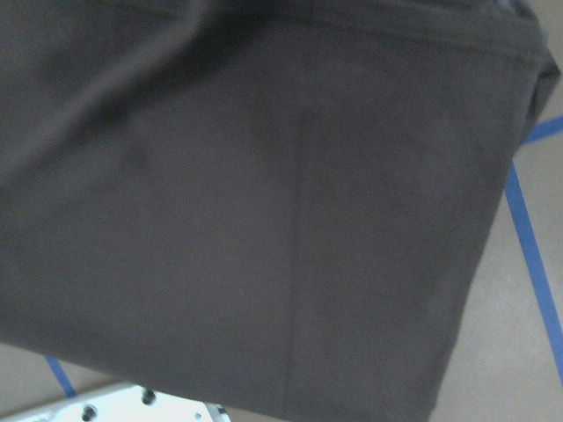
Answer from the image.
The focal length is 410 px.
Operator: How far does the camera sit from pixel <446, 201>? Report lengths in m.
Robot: Roughly 0.267 meters.
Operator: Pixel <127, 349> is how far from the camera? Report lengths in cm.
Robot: Roughly 32.7 centimeters from the viewpoint.
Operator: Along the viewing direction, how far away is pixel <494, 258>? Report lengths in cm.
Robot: It's 27.3 centimeters away.
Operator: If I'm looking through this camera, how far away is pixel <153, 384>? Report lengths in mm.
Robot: Around 331 millimeters.
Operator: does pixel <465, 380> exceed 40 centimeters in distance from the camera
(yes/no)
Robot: no
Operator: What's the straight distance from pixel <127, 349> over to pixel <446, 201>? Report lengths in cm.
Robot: Estimated: 26.7 centimeters.
